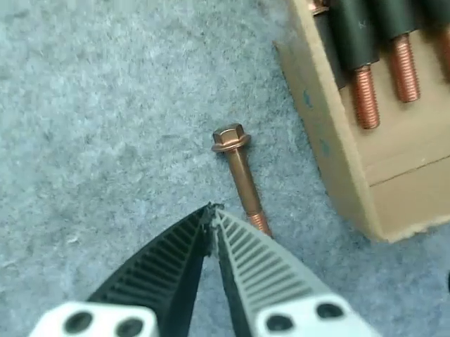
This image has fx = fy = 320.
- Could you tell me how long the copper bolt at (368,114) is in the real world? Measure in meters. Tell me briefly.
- 0.03 meters, roughly.
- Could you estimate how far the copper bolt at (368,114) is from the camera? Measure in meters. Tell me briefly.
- Close to 0.16 meters.
